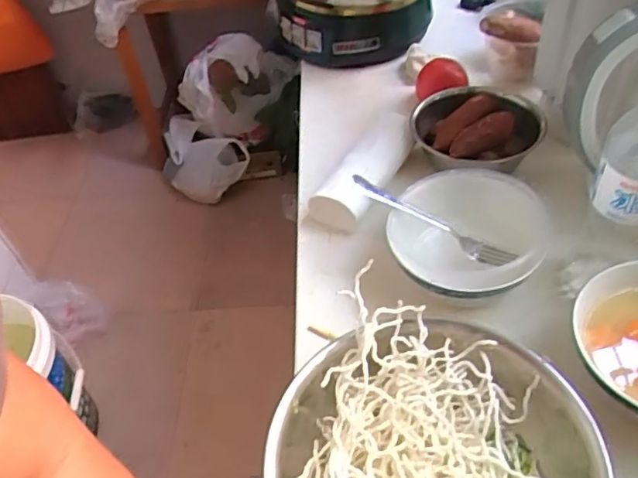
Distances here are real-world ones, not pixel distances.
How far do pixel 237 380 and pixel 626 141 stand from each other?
1160 mm

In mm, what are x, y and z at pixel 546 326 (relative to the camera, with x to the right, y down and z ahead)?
(222, 86, 555)

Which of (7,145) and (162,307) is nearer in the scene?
(162,307)

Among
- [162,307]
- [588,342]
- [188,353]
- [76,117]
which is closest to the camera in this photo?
[588,342]

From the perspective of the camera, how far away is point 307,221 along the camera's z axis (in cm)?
68.0

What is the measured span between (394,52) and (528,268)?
525mm

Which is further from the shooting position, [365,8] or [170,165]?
[170,165]

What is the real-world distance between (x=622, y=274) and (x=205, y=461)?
105.7cm

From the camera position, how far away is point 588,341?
493 millimetres

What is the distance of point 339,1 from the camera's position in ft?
2.754

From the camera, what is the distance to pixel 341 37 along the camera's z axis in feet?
2.908

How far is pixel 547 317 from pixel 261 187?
1.672m

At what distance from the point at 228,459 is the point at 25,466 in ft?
3.637

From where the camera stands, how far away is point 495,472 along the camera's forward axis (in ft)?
1.374

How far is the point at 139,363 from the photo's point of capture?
1558 mm

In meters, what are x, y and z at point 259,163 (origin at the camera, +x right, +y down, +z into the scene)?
(-0.214, -0.273, 2.056)

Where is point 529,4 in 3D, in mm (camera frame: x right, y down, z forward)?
(336, -374, 905)

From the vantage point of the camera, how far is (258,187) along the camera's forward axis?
2.157 metres

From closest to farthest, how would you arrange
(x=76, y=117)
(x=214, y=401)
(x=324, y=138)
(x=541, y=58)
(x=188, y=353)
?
(x=541, y=58)
(x=324, y=138)
(x=214, y=401)
(x=188, y=353)
(x=76, y=117)

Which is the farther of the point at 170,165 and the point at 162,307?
the point at 170,165

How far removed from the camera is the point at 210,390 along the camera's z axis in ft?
4.733

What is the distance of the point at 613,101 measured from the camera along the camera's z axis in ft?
1.930

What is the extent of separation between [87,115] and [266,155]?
3.072ft
